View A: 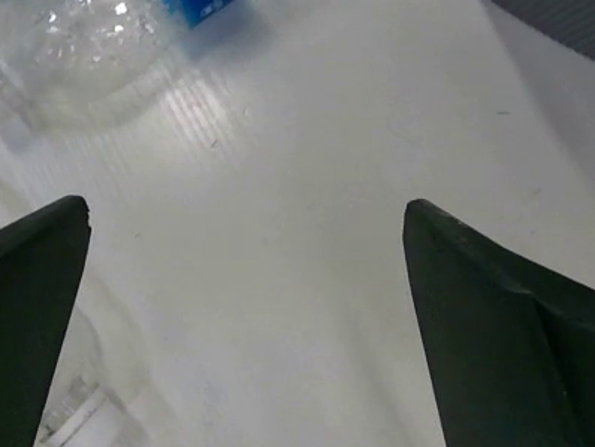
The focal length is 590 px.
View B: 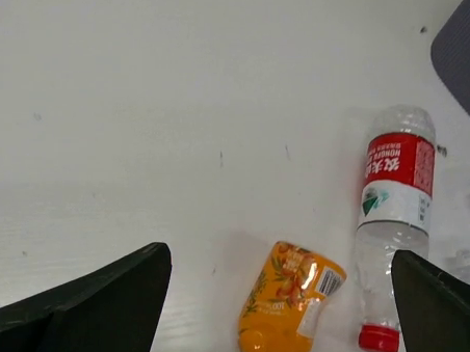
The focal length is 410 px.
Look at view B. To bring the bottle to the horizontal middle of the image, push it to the left.
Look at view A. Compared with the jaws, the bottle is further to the left in the image.
